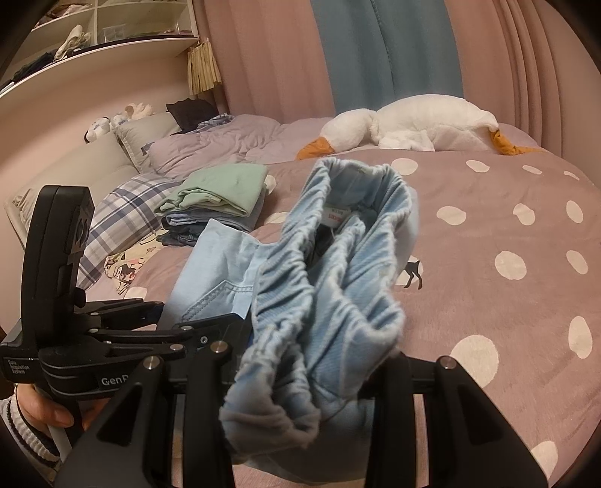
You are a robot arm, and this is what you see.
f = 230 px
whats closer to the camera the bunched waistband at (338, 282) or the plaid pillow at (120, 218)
The bunched waistband sits closer.

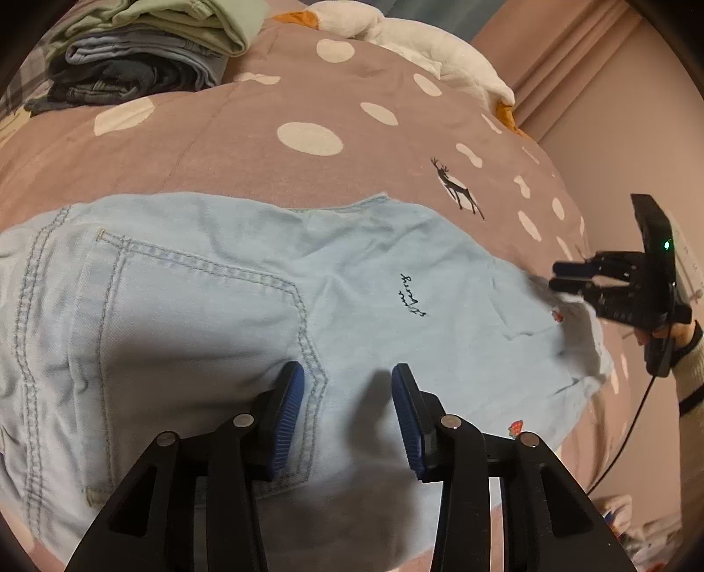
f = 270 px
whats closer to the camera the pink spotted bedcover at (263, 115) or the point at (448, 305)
The point at (448, 305) sits closer.

